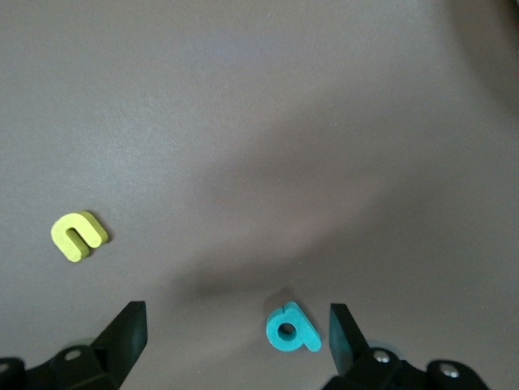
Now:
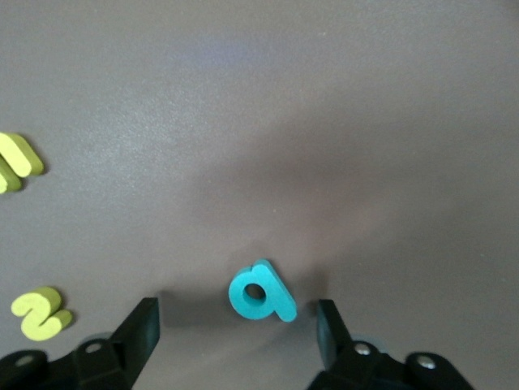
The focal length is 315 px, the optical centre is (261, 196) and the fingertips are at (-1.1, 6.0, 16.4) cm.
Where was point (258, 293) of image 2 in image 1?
[290, 329]
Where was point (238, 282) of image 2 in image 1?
[272, 323]
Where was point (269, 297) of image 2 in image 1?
[299, 332]
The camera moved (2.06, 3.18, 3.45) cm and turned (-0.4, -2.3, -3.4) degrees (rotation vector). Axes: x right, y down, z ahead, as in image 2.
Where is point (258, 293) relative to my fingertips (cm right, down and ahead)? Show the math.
Same point in image 1: (290, 329)
Lens distortion: small
Without the rotation = (290, 329) rotated by (0.4, 2.3, 3.4) degrees = (295, 329)
Parallax in x = 295 - 258 = 37 px
Pixels from centre = 295 - 261 = 34 px
Depth = (focal length * move right - pixels from centre * move ahead) / parallax = (315 * 2.06 - 34 * 3.45) / 37 = (648.9 - 117.3) / 37 = 531.6 / 37 = 14.4 cm
Right of the camera = (x - centre x) * depth / focal length = (258 - 261) * 14.4 / 315 = -0.1 cm
Down from the camera = (y - centre y) * depth / focal length = (293 - 196) * 14.4 / 315 = 4.4 cm
From the fingertips = (right, down, depth) - fingertips = (-0.1, 4.4, 14.4) - (-1.1, 6.0, 16.4) = (1.0, -1.6, -2.0) cm
Between the fingers? maybe
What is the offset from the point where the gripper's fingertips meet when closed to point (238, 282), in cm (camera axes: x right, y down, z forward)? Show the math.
Same point in image 1: (272, 323)
Lens distortion: small
Without the rotation = (272, 323) rotated by (0.4, 2.3, 3.4) degrees = (277, 321)
Parallax in x = 277 - 238 = 39 px
Pixels from centre = 277 - 261 = 16 px
Depth = (focal length * move right - pixels from centre * move ahead) / parallax = (315 * 2.06 - 16 * 3.45) / 39 = (648.9 - 55.2) / 39 = 593.7 / 39 = 15.2 cm
Right of the camera = (x - centre x) * depth / focal length = (238 - 261) * 15.2 / 315 = -1.1 cm
Down from the camera = (y - centre y) * depth / focal length = (282 - 196) * 15.2 / 315 = 4.1 cm
From the fingertips = (right, down, depth) - fingertips = (-1.1, 4.1, 15.2) - (-1.1, 6.0, 16.4) = (0.0, -1.9, -1.2) cm
Between the fingers? no
